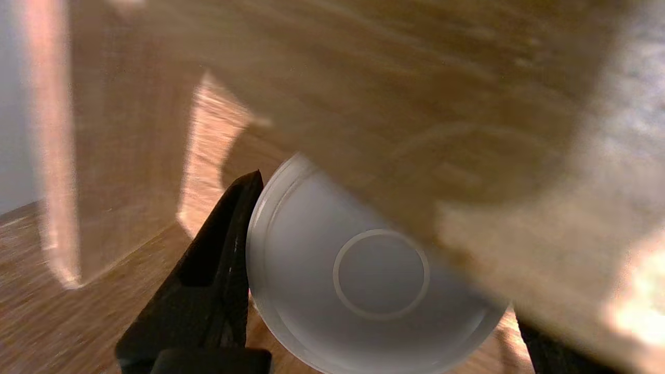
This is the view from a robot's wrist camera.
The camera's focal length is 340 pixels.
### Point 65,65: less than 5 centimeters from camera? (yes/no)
no

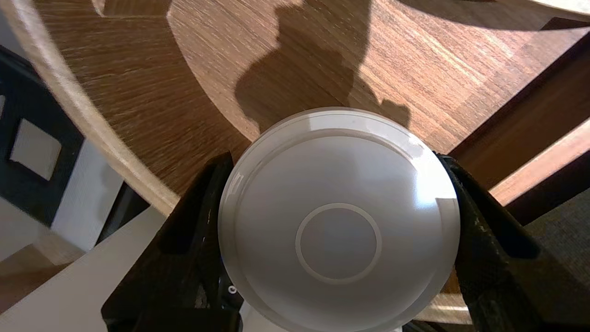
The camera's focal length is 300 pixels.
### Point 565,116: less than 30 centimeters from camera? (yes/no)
yes

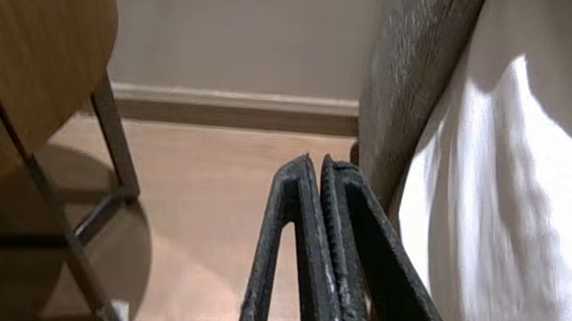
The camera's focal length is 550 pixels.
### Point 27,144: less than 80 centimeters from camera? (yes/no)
yes

